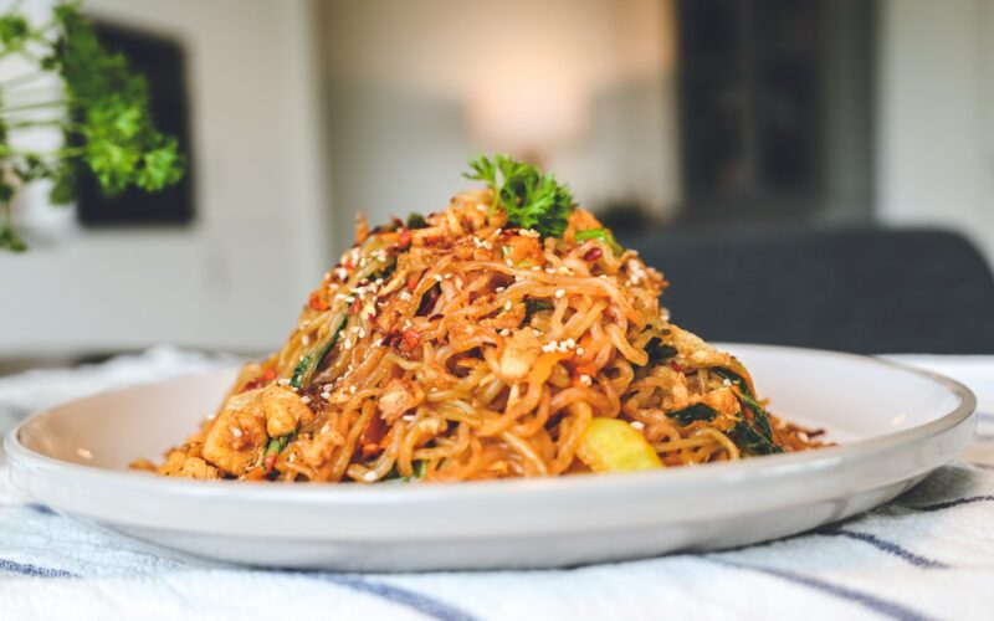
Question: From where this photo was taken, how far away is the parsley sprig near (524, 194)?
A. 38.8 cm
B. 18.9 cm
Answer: A.

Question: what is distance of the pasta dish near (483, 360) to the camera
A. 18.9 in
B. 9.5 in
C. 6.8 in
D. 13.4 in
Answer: D.

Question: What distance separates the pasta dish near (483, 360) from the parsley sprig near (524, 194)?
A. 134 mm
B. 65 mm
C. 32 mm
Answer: B.

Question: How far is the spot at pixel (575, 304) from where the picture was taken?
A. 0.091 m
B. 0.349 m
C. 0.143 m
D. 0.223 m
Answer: B.

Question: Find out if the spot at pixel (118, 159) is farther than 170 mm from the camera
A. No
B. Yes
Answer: B.

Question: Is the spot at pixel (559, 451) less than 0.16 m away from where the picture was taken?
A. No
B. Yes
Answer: A.

